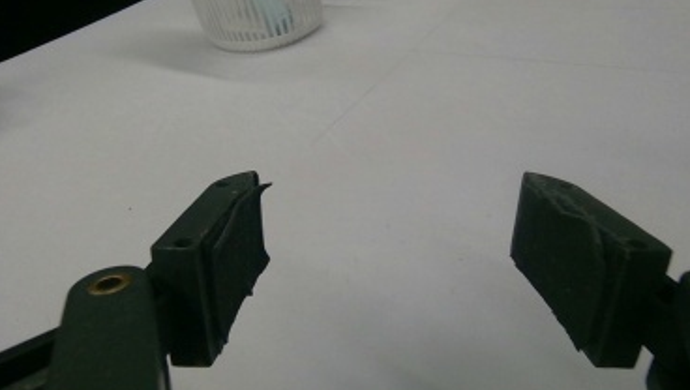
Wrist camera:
How far into the scene is the surface at [317, 278], counting from the camera? Tell me briefly.
Looks like 0.175 m.
In this picture, how far from the camera is the surface at [439, 32]? Tell me briefly.
It's about 0.336 m away.
Taking depth into account, what's the distance between the surface at [179, 381] and the surface at [439, 32]? Tell me briefly.
Looks like 0.309 m.
Please compute the straight-line distance between the surface at [239, 126] and the surface at [499, 85]. Tell me briefly.
That's roughly 0.176 m.
